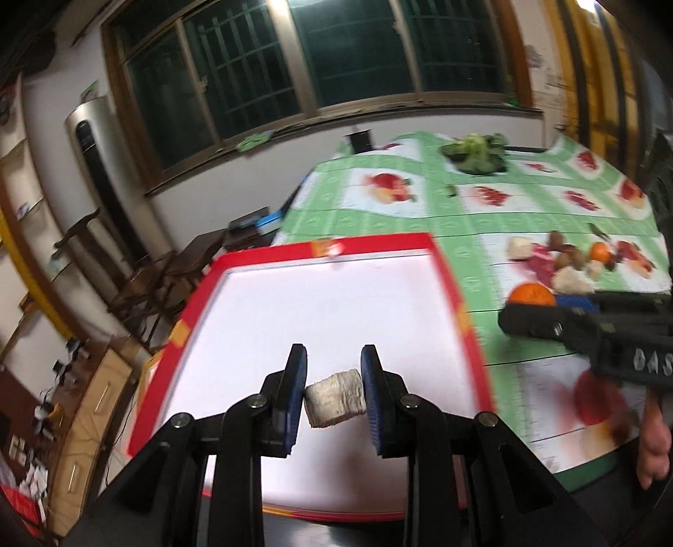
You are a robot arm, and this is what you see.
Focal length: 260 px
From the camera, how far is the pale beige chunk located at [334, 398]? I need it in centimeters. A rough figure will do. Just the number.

10

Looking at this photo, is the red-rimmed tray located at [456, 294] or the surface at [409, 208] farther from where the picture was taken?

surface at [409, 208]

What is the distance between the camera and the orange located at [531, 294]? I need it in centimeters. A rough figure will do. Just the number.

12

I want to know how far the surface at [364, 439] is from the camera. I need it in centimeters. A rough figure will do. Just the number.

15

